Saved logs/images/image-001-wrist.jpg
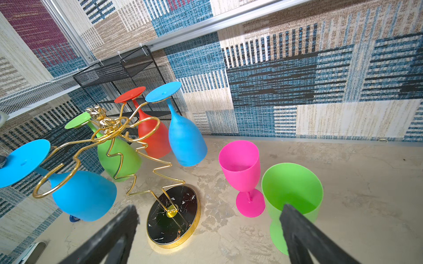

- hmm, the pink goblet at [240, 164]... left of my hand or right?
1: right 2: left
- 1
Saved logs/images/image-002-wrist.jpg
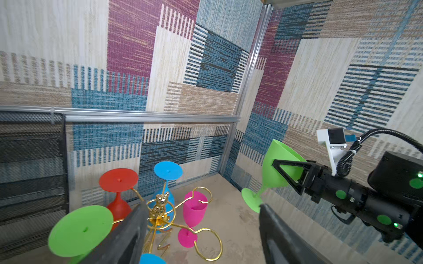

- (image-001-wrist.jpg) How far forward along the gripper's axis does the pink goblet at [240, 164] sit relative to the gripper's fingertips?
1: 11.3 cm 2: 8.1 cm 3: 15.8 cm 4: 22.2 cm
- 4
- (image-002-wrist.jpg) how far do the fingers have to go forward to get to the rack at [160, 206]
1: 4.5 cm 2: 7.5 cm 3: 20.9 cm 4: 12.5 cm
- 4
